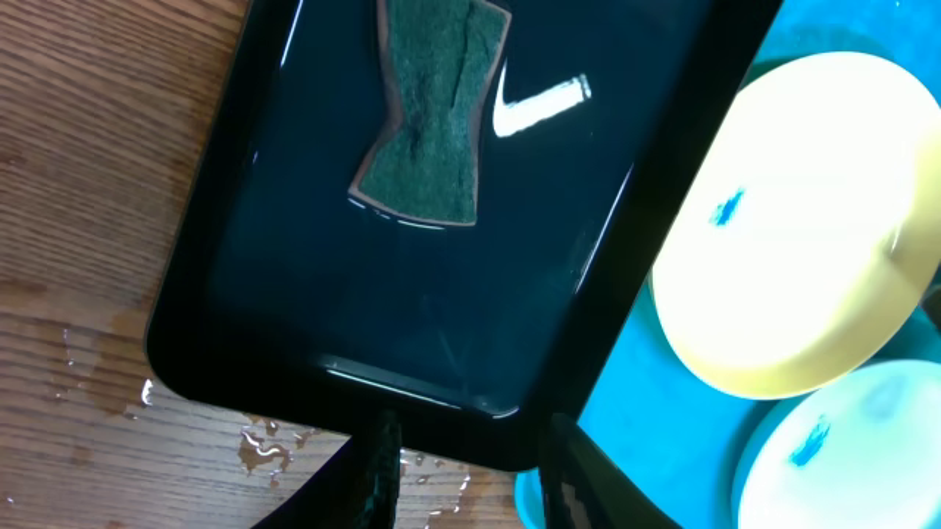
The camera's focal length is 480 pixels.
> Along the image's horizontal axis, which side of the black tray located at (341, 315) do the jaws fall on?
Right.
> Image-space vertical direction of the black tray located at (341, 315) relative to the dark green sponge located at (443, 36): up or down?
Down.
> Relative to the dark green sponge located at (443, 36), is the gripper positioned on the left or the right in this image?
Right.
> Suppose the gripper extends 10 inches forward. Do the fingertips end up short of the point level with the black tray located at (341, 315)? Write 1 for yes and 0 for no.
0
